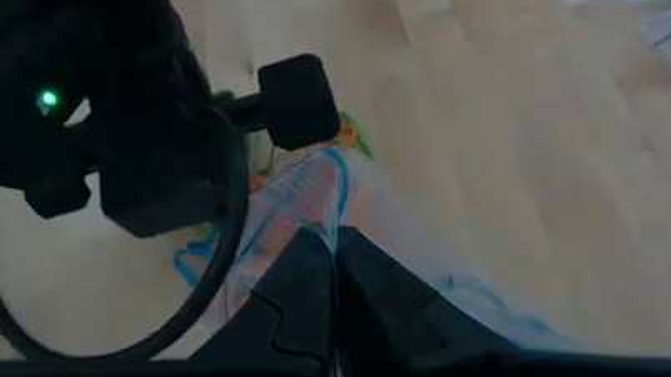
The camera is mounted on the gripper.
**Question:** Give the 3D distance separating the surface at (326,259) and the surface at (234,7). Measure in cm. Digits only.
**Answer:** 44.9

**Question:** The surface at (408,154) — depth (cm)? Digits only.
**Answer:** 40.5

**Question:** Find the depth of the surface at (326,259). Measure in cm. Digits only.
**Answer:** 8.7

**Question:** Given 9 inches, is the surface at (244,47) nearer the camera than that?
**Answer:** No

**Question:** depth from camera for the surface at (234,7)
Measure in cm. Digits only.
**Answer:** 48.8

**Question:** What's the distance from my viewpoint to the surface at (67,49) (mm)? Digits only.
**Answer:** 192

